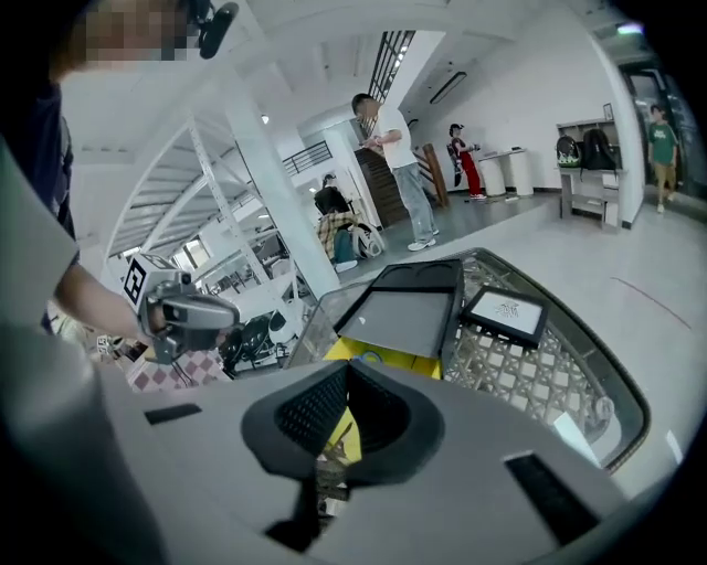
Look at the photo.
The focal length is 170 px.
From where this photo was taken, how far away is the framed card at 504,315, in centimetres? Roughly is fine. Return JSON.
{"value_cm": 24}
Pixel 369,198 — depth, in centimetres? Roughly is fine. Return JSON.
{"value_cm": 299}
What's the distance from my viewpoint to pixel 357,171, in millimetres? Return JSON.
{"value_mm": 2800}
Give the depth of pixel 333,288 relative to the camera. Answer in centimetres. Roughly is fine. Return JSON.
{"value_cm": 152}
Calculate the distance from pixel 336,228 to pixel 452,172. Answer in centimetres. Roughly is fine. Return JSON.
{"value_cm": 369}
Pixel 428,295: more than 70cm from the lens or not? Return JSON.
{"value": false}
